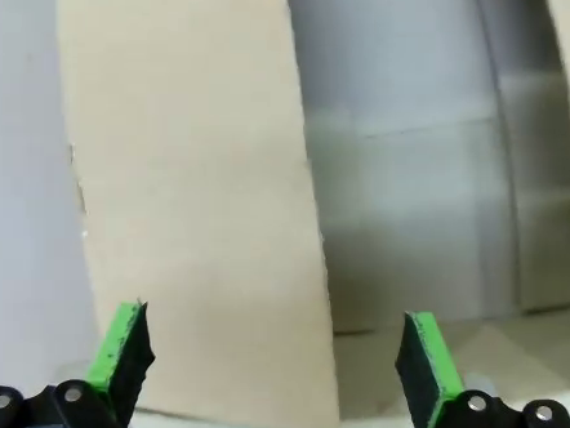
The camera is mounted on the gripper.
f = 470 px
dist the spot at (x=298, y=245) to the spot at (x=507, y=97) (millimetres) = 163
the spot at (x=507, y=97) z distance from camera (millimetres) = 253
distance between the spot at (x=330, y=156) and the spot at (x=47, y=254) (millimetres) = 240
3D distance between the spot at (x=293, y=112) and the spot at (x=133, y=271) (millimetres) = 104
farther target (the spot at (x=330, y=156), the spot at (x=133, y=271)) = spot at (x=330, y=156)
